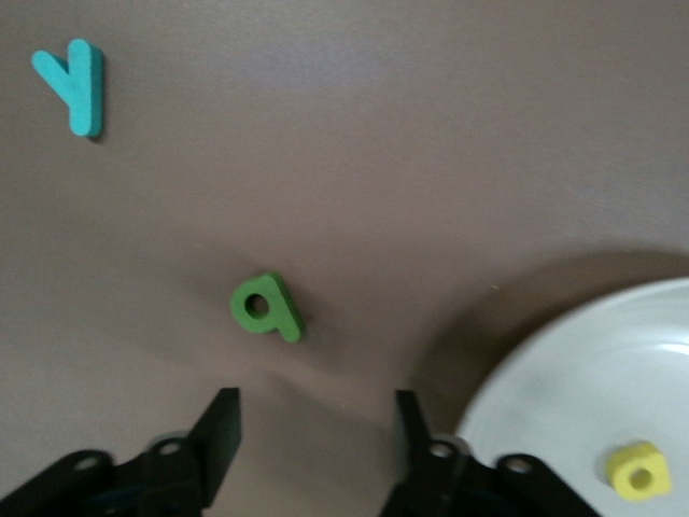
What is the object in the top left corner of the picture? It is a turquoise toy letter that looks like a Y.
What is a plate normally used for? Serving or holding food
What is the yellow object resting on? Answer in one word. Plate
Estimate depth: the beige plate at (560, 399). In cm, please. 19
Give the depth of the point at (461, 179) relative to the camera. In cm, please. 17
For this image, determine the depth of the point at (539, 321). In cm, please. 19
